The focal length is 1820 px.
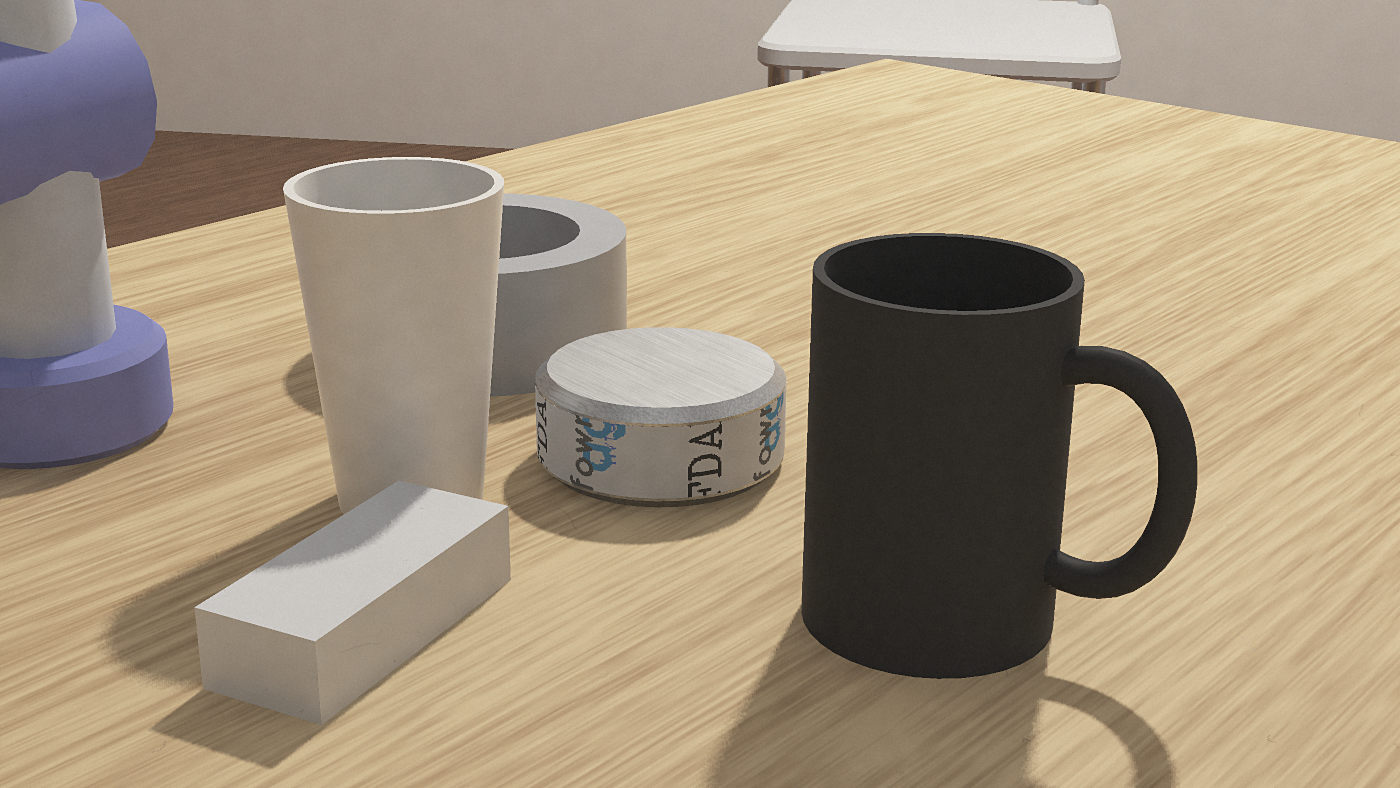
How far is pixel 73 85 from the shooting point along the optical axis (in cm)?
58.9

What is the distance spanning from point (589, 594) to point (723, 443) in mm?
77

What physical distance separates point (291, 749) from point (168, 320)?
346 millimetres

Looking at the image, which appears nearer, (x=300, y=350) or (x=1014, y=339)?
(x=1014, y=339)

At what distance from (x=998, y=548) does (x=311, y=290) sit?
0.220 meters

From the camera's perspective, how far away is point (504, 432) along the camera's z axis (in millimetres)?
648

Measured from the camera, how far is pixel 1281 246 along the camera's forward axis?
2.861ft

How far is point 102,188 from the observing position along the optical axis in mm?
3304

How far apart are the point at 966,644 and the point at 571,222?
306 mm

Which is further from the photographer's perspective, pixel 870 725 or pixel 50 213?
pixel 50 213

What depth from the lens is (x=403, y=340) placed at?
544 millimetres

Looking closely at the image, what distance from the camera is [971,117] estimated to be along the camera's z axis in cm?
112.4

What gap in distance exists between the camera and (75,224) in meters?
0.608

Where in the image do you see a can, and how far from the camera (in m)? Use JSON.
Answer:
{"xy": [660, 416], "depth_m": 0.577}

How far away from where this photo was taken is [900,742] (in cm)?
46.1

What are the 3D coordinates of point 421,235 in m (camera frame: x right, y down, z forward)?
(-0.081, -0.046, 0.531)

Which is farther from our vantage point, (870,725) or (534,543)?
(534,543)

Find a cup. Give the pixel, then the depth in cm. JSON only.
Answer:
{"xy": [400, 316], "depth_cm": 54.0}

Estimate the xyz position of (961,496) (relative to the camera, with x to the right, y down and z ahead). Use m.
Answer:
(0.068, 0.027, 0.471)
